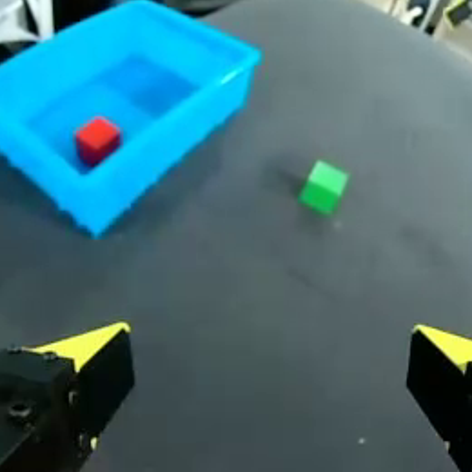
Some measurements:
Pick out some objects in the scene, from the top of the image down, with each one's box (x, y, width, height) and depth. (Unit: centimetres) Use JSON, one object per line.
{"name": "red cube", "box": [74, 116, 48, 51], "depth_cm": 29.3}
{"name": "green cube", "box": [300, 160, 49, 54], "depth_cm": 33.0}

